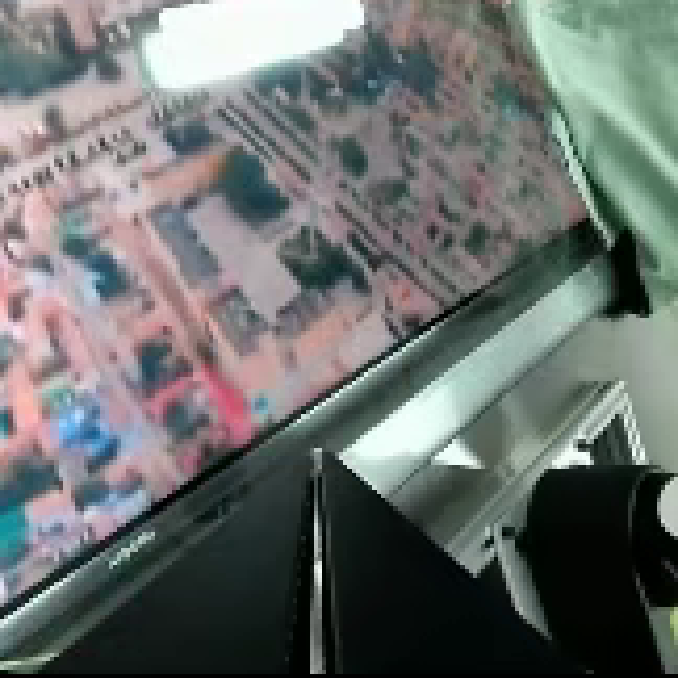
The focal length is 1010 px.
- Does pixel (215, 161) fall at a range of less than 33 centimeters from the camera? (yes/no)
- no
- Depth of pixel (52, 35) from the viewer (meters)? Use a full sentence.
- Pixel (52, 35) sits 0.45 meters from the camera.
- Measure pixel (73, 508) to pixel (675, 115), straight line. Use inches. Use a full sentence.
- The estimated distance from pixel (675, 115) to pixel (73, 508) is 23 inches.
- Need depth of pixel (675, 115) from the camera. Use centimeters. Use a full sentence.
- From the lens, pixel (675, 115) is about 80 centimeters away.
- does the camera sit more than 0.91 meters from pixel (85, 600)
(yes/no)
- no
